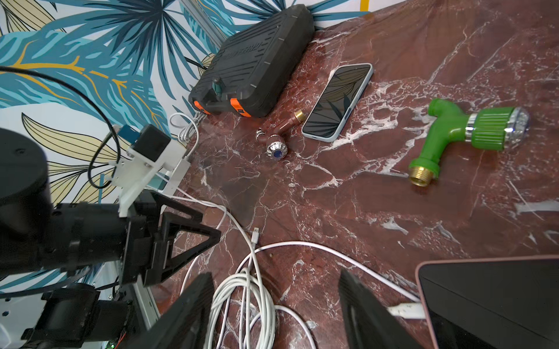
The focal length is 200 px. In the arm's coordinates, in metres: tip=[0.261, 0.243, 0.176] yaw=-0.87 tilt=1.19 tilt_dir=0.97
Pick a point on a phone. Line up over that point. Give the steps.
Phone: at (327, 119)
Where the gripper would land: (361, 309)
Gap right in the image ≈ 0.010 m, ignoring height (the point only appears left of the landing spot because of the viewpoint)
Gap up in the image ≈ 0.257 m
Image right, in the arm's axes = (cos(yaw), sin(yaw)) = (cos(-0.87), sin(-0.87)) = (0.645, -0.764)
Image up, in the arm's axes = (-sin(yaw), cos(yaw)) = (0.764, 0.645)
Move = gap right × image right + gap up × image up = 0.010 × (0.645, -0.764) + 0.257 × (0.764, 0.645) = (0.203, 0.158) m
Target = tip + move = (0.261, 0.243) + (0.203, 0.158) = (0.464, 0.401) m
Length of the move = √(0.203² + 0.158²) = 0.257 m
Lined up before moving (within 0.02 m)? 0.257 ≥ 0.02, so no
